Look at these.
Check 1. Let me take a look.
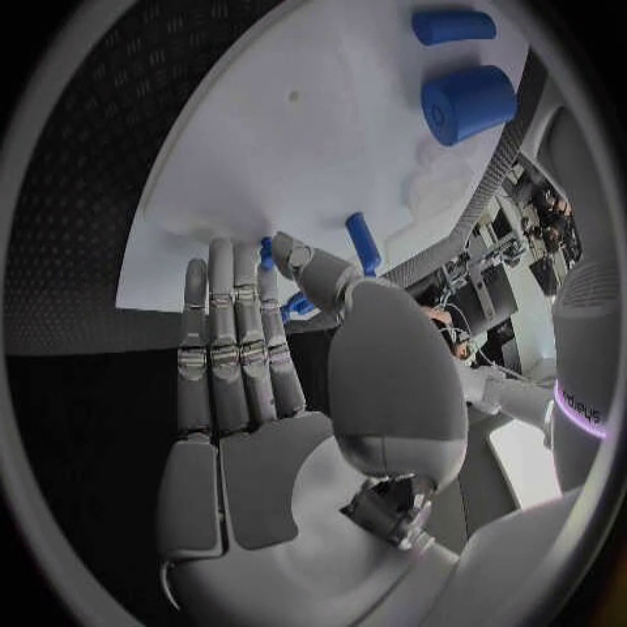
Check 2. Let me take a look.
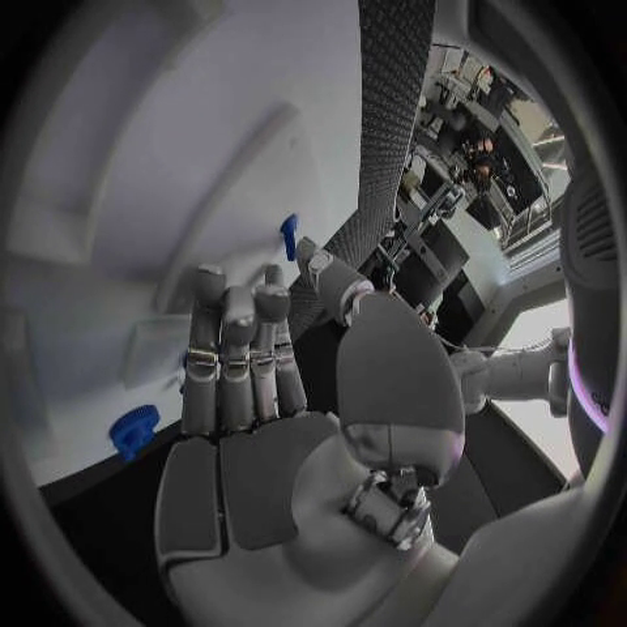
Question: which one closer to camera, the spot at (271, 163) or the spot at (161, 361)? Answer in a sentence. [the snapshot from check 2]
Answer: Of the two, the spot at (271, 163) and the spot at (161, 361), the one nearest the camera is the spot at (271, 163).

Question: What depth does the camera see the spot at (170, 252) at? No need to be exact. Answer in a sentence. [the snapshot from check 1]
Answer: Looking through the camera, the spot at (170, 252) is about 10 cm away.

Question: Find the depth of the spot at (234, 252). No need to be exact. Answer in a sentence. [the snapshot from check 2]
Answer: From the lens, the spot at (234, 252) is about 10 cm away.

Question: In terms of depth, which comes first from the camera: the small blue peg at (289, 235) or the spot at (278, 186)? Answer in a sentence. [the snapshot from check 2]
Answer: Measured from the camera, the closer of the small blue peg at (289, 235) and the spot at (278, 186) is the spot at (278, 186).

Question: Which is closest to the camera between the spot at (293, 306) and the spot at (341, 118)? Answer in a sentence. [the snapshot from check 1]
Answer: Of the spot at (341, 118) and the spot at (293, 306), the one nearer the lens is the spot at (341, 118).

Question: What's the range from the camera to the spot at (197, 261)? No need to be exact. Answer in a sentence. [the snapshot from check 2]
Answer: From the lens, the spot at (197, 261) is about 8 cm away.

